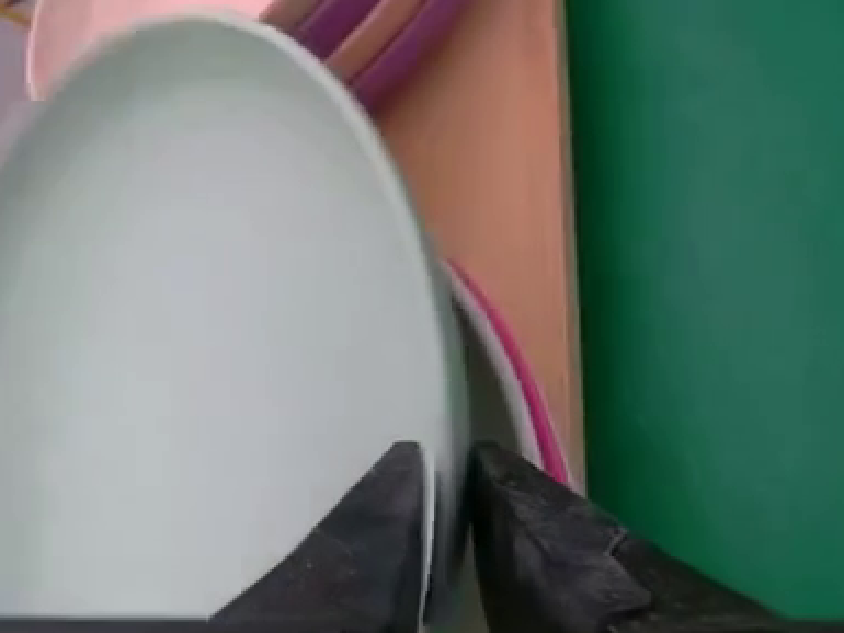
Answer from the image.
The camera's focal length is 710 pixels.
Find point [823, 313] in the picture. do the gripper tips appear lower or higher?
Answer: lower
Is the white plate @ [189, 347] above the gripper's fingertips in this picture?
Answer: yes
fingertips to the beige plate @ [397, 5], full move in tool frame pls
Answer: 0.008 m left, 0.082 m up and 0.124 m forward
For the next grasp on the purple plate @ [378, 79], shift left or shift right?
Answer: left
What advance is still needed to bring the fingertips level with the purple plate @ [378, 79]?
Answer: 0.129 m
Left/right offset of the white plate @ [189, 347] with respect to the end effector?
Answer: 0.060 m left
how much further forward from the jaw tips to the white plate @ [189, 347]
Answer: 0.072 m
